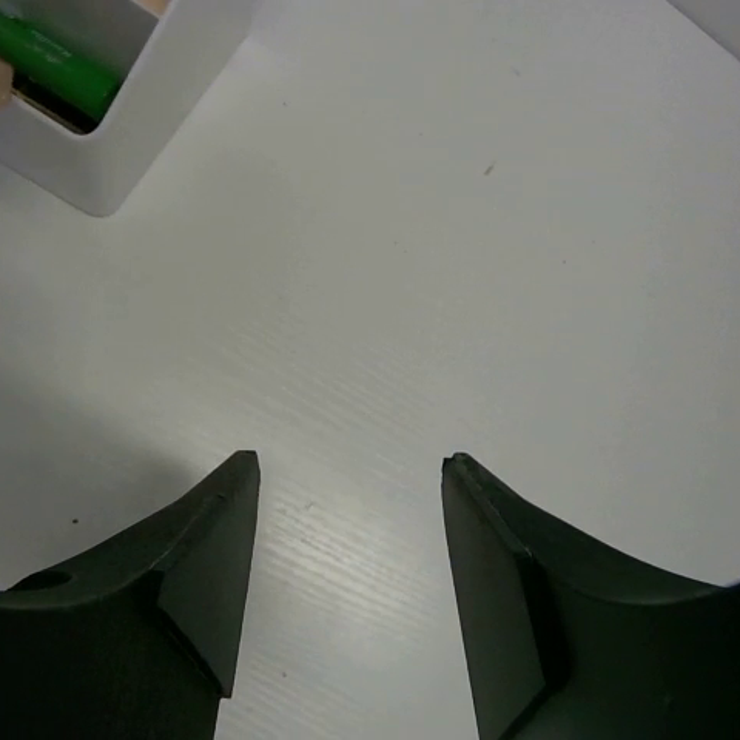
Prompt: Should you shift left or right to be lined up with the white straight-walled plastic box at (173, 53)?
Response: left

Prompt: Which way, and how far, should the hand shift sideways to be centered on the green tube at (88, 85)?
Response: left: 107 mm

Prompt: How far does the hand need to go straight ahead to be even with the white straight-walled plastic box at (173, 53)?
Response: 168 mm

Prompt: Need depth of the green tube at (88, 85) from the camera.
Response: 245 mm

